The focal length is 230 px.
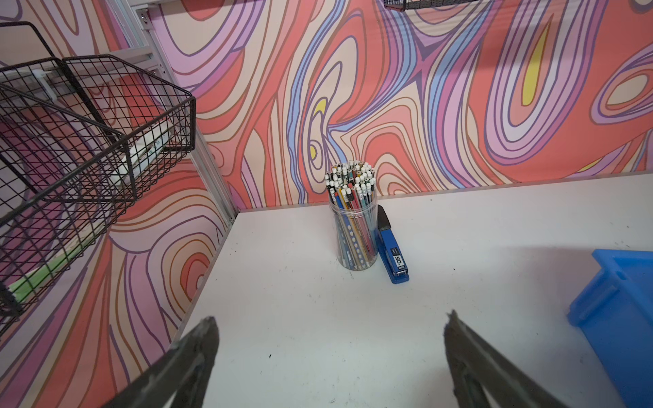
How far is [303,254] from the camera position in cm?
50.2

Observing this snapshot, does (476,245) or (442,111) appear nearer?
(476,245)

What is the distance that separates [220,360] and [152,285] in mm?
178

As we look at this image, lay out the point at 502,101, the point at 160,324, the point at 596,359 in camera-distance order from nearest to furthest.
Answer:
the point at 596,359, the point at 160,324, the point at 502,101

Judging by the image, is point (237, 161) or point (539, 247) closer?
point (539, 247)

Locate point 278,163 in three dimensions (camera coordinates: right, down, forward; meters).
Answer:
(-0.128, -0.090, 0.591)

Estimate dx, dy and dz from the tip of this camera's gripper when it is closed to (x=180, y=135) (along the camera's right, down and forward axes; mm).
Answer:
(-205, -136, 223)

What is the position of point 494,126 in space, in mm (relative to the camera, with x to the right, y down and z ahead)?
(384, -159, 527)

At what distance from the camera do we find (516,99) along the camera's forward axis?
49.2 centimetres

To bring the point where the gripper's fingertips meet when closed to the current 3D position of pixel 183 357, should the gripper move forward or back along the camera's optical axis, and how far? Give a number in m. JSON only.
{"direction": "back", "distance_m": 0.019}

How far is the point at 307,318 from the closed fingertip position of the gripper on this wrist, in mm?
336

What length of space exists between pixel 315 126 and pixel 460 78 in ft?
1.06

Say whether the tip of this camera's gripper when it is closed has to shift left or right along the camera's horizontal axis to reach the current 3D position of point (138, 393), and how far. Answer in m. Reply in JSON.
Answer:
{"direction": "left", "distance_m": 0.051}

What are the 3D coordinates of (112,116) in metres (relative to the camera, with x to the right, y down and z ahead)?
(-0.332, -0.121, 0.351)

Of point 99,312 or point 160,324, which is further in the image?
point 160,324

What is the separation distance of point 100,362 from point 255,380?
217 mm

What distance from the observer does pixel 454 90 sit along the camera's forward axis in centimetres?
48.9

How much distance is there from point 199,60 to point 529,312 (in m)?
0.72

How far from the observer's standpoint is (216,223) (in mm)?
610

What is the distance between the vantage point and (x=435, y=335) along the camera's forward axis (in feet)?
1.15

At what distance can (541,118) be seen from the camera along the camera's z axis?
1.675 ft

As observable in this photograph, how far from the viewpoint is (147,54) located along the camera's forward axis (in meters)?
0.41

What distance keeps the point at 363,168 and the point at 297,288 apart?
9.85 inches

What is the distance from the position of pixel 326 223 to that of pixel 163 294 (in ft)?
1.16

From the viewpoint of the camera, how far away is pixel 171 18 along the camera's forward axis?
1.365 ft

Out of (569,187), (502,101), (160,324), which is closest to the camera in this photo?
(160,324)

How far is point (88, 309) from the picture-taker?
0.31 metres
